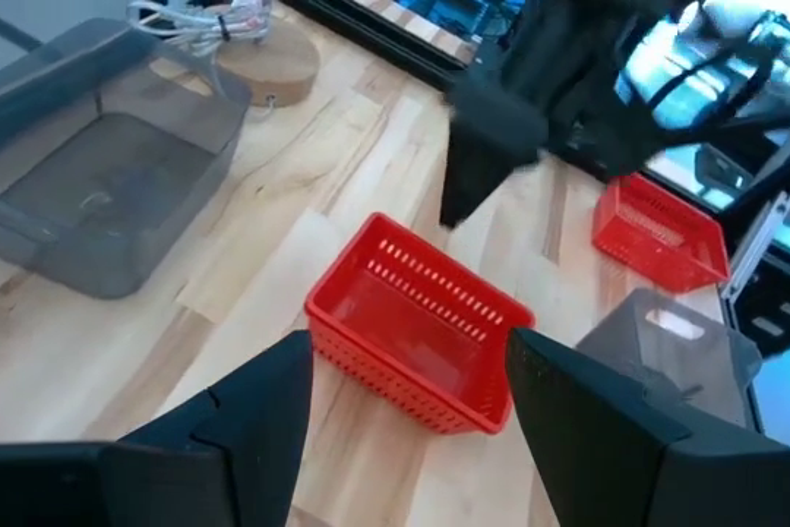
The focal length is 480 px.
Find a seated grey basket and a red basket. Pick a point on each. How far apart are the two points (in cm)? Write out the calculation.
Seated grey basket: pixel (70, 158), depth ~ 38.0 cm
Red basket: pixel (411, 321), depth ~ 39.6 cm
Difference across the image ~ 30.7 cm
Depth difference = 39.6 - 38.0 = 1.6 cm
Total distance = sqrt(difference across the image**2 + depth difference**2) = sqrt(30.7**2 + 1.6**2) = 30.7 cm
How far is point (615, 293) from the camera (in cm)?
53.6
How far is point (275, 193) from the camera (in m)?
0.439
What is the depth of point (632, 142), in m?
0.277
